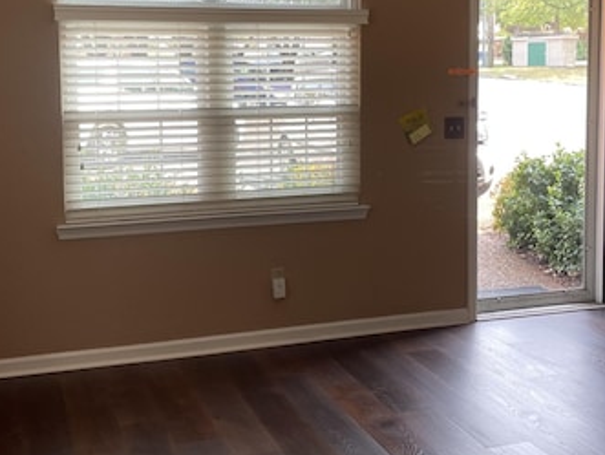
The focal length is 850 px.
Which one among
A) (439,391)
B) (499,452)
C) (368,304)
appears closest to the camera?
(499,452)

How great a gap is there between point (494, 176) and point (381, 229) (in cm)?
89

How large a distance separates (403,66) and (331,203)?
80 centimetres

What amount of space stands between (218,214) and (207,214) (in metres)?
0.05

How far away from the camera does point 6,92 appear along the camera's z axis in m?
3.77

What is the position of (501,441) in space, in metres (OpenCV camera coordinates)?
(0.75, 0.80, 3.28)

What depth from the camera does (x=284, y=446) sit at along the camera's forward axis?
3262mm

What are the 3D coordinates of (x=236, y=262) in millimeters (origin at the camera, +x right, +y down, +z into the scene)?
(-326, 168, 4270)

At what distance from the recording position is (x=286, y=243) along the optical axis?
4334mm

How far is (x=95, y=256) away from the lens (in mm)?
4035

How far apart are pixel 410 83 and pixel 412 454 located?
1.99 m

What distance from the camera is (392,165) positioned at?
4447mm

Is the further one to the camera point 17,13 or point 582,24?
point 582,24

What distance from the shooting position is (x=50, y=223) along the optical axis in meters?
3.94

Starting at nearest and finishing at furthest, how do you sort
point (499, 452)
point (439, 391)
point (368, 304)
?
point (499, 452) → point (439, 391) → point (368, 304)

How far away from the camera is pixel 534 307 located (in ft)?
16.4

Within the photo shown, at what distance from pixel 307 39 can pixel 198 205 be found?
0.99 meters

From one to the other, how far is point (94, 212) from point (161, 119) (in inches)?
21.0

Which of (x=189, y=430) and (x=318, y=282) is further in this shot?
(x=318, y=282)

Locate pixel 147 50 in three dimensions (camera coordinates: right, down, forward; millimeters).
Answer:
(-725, -828, 3936)

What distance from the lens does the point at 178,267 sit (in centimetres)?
417

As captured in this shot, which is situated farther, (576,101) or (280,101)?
(576,101)

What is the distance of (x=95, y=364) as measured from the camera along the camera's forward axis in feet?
13.4
